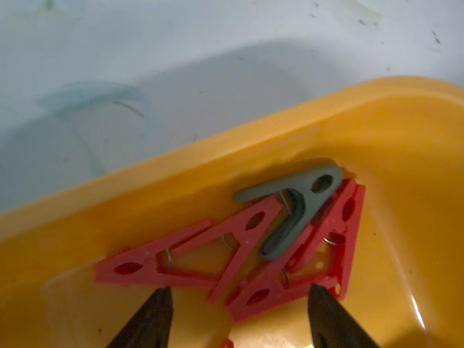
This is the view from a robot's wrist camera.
[INFO] sideways offset of the red clothespin at (339, 226) from fingertips (centimetres; positive means right): 5
[INFO] jaws-to-teal clothespin at (310, 186) translation (centimetres; use signs: + is right and down and forward): [4, -3, 3]
[INFO] Vertical direction from the tool axis to the red clothespin at (339, 226) in wrist view: up
